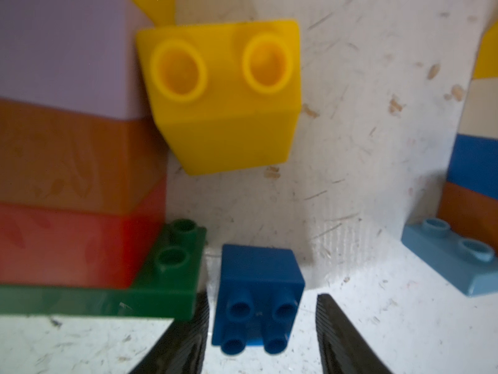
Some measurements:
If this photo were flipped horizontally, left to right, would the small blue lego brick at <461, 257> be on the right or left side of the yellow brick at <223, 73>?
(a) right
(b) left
b
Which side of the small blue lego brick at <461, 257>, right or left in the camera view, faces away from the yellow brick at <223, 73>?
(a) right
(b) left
a
